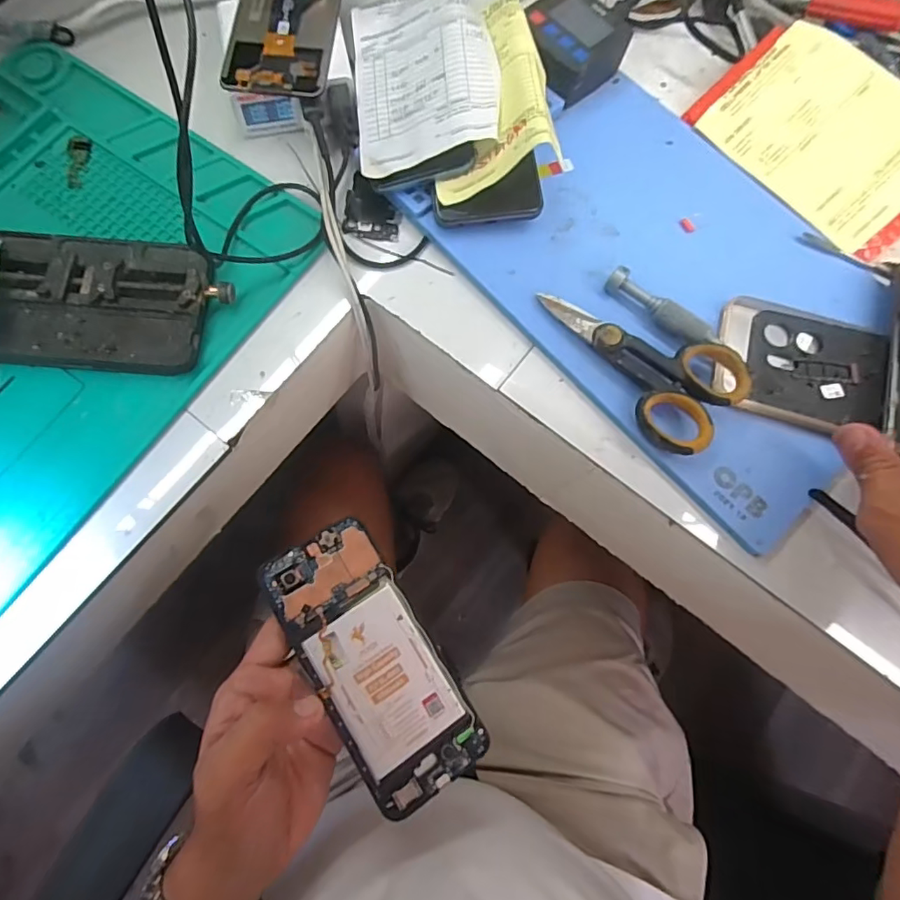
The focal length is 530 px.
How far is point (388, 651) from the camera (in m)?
0.308
